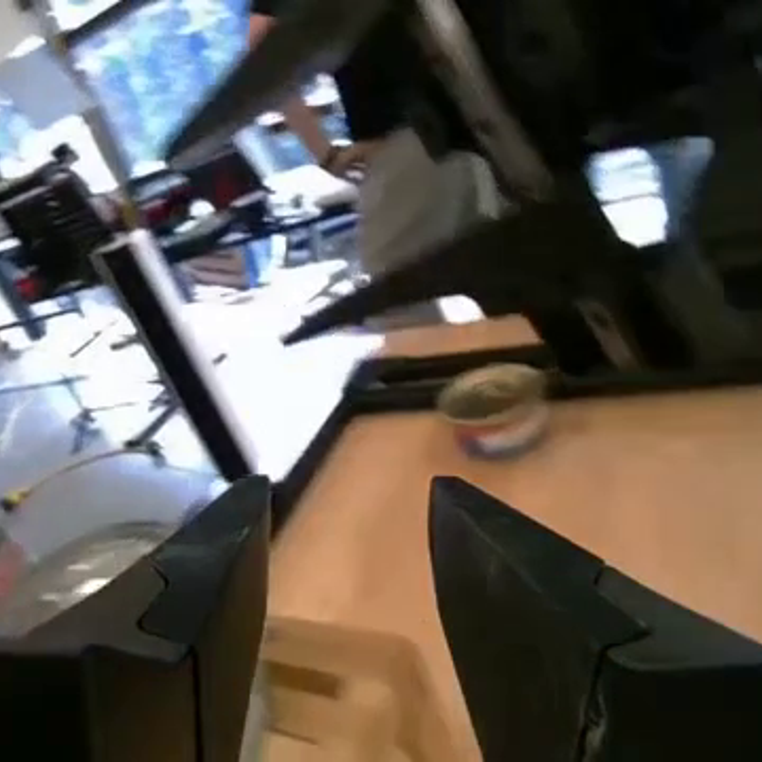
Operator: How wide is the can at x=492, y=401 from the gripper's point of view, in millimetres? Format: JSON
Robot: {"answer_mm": 87}
